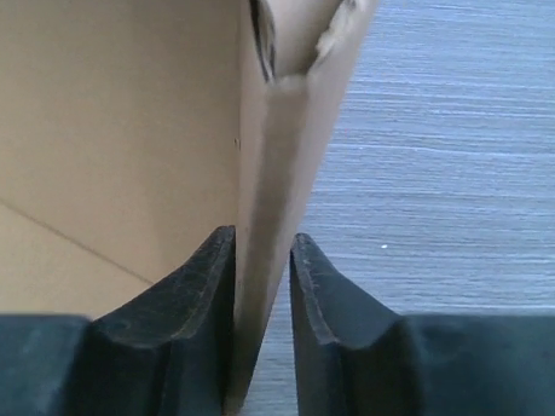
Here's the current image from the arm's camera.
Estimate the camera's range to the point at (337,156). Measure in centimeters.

28 cm

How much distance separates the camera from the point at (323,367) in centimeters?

7 cm

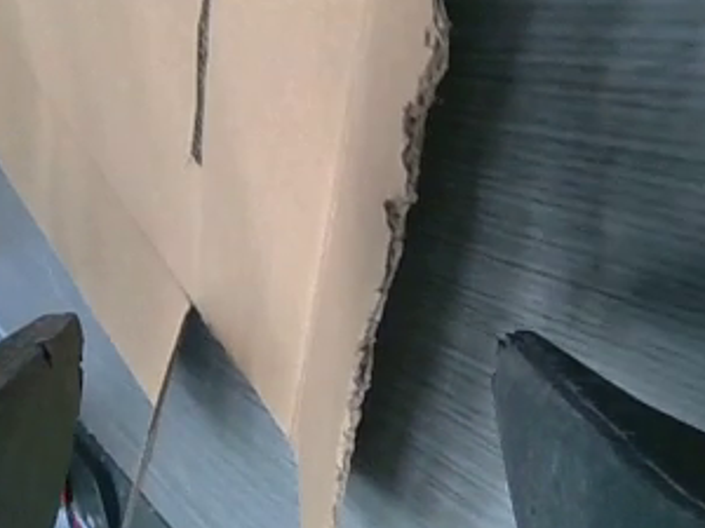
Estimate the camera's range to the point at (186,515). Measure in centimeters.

41 cm

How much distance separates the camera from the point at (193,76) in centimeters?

25 cm

